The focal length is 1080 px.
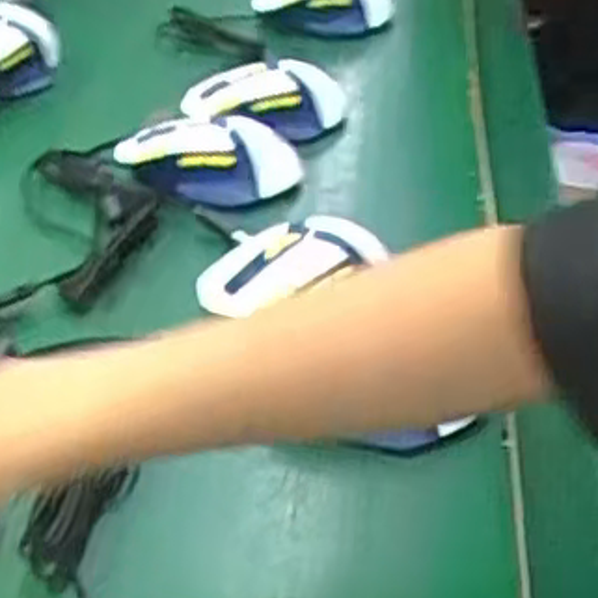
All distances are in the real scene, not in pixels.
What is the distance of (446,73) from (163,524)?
0.54 meters

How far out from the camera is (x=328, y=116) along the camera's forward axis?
0.81 m

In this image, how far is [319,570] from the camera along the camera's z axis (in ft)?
1.60

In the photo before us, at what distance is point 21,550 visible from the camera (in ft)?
1.52

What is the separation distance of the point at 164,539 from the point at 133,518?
17 mm

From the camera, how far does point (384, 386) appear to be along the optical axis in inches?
16.49

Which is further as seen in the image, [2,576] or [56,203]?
[56,203]

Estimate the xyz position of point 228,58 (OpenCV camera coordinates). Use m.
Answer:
(-0.057, -0.193, 0.896)

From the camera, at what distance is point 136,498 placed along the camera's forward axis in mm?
474

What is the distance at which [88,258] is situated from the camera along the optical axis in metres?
0.65

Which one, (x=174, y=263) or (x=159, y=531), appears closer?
(x=159, y=531)

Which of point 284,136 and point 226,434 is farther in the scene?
point 284,136

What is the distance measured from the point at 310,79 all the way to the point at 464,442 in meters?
0.36

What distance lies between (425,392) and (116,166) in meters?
0.37

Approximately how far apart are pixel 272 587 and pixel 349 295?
0.512 feet

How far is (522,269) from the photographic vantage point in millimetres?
410

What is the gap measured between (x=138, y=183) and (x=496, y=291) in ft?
1.19

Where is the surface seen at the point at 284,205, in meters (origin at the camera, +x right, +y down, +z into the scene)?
(-0.009, -0.060, 0.717)

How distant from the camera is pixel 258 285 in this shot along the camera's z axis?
0.61 metres

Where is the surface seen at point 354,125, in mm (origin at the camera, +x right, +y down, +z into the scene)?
(41, -126, 806)

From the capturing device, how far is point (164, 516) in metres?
0.48

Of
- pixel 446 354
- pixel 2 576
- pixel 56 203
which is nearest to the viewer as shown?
pixel 446 354

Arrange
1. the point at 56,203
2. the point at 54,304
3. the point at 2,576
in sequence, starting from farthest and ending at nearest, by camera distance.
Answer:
the point at 56,203
the point at 54,304
the point at 2,576
